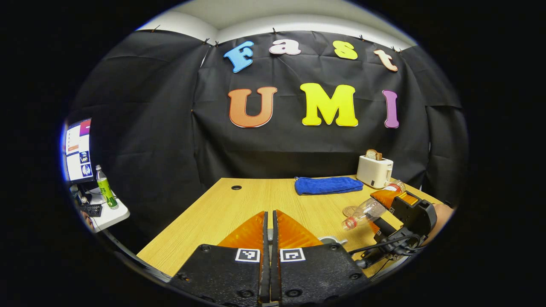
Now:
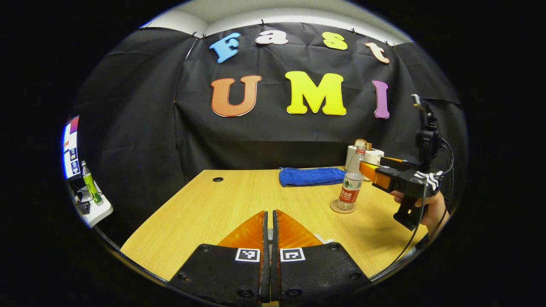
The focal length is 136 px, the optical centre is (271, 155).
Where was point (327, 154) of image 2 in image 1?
[340, 164]
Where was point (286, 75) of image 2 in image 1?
[301, 87]
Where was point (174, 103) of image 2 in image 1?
[191, 112]
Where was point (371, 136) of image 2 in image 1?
[381, 146]
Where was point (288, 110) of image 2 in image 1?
[303, 122]
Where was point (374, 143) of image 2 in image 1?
[384, 153]
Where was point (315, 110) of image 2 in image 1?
[328, 121]
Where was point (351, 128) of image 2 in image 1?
[363, 138]
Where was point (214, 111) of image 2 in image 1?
[232, 121]
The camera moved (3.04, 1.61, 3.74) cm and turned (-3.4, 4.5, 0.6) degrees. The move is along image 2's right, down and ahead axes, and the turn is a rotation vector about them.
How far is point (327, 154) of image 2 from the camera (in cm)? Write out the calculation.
Match in image 1: (340, 164)
Lens distortion: too large to triangulate
Estimated depth ~ 71.4 cm
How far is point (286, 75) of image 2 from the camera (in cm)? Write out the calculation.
Match in image 1: (301, 87)
Lens distortion: too large to triangulate
Estimated depth ~ 63.6 cm
